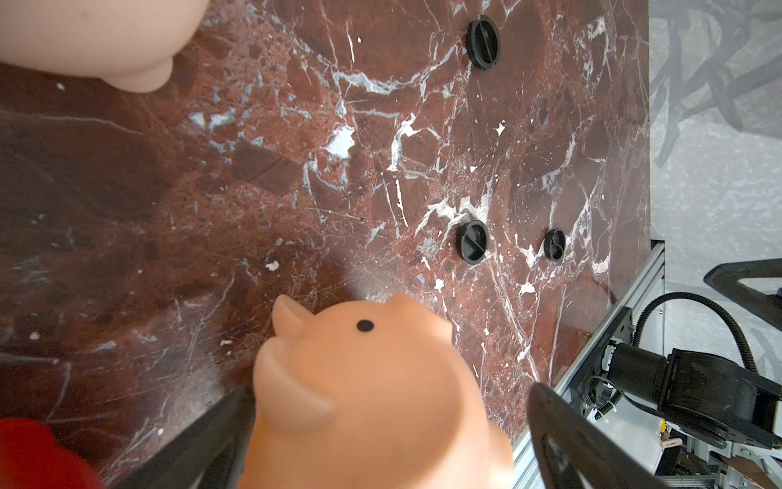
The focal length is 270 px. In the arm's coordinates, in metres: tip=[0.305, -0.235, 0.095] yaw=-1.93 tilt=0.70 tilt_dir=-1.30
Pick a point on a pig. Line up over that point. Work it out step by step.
Pig: at (375, 391)
Going straight down, the gripper lands at: (310, 324)
Offset right in the image ≈ -0.007 m, after correcting for the viewing angle (in raw pixels, the point is right of the landing spot)
Offset up in the image ≈ 0.006 m, after correcting for the viewing angle (in raw pixels, the point is below the landing spot)
Image right, in the arm's axes = (cos(yaw), sin(yaw)) = (cos(-1.93), sin(-1.93)) = (-0.352, -0.936)
Image up, in the arm's axes = (-sin(yaw), cos(yaw)) = (0.936, -0.352)
Move = offset right * image right + offset up * image up = -0.007 * (-0.352, -0.936) + 0.006 * (0.936, -0.352) = (0.008, 0.004) m
Target = tip + move = (0.305, -0.235) + (0.008, 0.004) = (0.313, -0.231) m
Distance to move = sqrt(0.008^2 + 0.004^2) = 0.009 m
Lined up before moving (within 0.02 m)? 0.009 < 0.02, so yes
